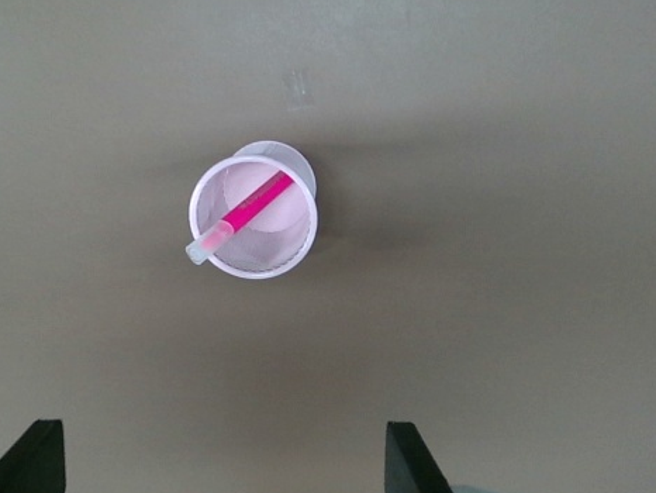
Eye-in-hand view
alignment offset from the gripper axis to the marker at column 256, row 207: 0.6 centimetres to the right, then 5.5 centimetres up.
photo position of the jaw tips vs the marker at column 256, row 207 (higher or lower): Lower.
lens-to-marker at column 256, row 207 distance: 41.5 centimetres.
